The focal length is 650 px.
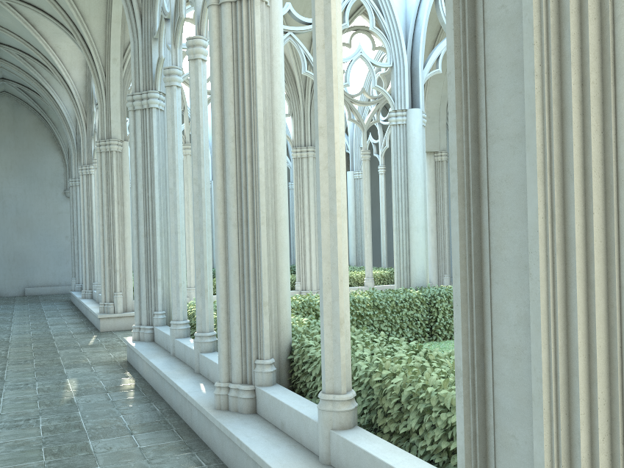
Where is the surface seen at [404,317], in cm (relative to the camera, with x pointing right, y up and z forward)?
(148, -133, 1044)

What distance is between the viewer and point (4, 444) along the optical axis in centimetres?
589

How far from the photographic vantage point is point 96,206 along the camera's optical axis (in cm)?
1681

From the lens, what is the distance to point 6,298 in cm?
2366

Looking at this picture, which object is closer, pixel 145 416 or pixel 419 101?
pixel 145 416

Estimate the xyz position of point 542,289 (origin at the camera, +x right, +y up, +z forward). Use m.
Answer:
(0.72, -0.17, 2.05)

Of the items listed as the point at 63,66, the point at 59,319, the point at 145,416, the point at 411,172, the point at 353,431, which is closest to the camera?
the point at 353,431

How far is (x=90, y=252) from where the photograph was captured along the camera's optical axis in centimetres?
1811

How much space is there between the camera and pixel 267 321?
5.42 m

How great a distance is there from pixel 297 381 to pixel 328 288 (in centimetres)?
180

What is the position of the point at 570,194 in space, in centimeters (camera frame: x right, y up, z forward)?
(80, 12, 203)

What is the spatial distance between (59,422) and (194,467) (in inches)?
86.7

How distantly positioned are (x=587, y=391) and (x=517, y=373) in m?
0.28

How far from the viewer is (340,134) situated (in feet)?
13.8

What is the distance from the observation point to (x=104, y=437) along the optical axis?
6040mm

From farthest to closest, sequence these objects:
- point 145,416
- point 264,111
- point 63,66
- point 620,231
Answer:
point 63,66, point 145,416, point 264,111, point 620,231

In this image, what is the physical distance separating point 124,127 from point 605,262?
44.1 ft

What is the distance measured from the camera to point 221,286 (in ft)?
18.3

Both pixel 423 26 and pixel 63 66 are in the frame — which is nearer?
pixel 423 26

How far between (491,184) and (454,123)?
269mm

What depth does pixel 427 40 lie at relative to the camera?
16.5 m

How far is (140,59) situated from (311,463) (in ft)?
24.4
